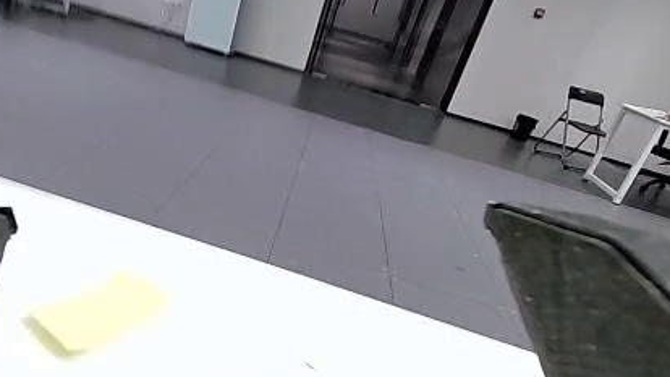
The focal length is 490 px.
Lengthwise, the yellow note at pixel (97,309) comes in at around 3.7 inches.
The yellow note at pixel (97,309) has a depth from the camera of 13.7 inches.
